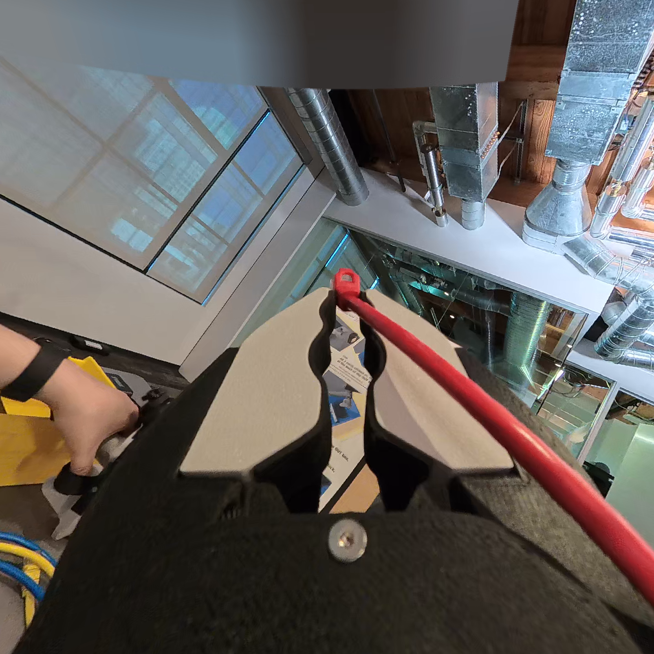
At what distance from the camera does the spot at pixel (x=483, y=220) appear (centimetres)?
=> About 292 centimetres.
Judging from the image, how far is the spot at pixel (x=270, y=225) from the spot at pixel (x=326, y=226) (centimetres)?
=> Around 69 centimetres.
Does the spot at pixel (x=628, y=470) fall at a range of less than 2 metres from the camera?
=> nope
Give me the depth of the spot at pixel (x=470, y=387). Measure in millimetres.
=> 71 millimetres, roughly.
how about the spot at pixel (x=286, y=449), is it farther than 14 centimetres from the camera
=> nope
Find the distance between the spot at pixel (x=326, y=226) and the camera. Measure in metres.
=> Depth: 4.02 metres.
